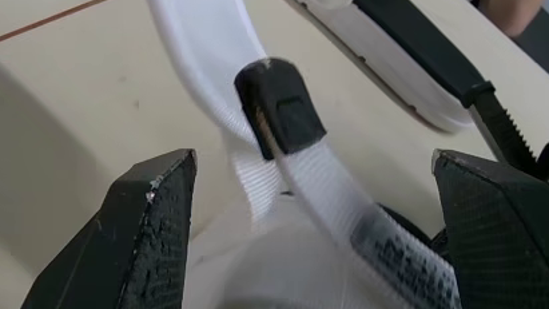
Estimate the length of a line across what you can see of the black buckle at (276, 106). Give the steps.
Actual size ≈ 1.3 cm
Endpoints: (247, 119), (307, 93)
Size in pixels = √((307 − 247)² + (119 − 93)²) = 65 px
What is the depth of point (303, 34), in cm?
30.9
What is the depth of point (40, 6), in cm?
19.3
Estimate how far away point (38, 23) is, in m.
0.189
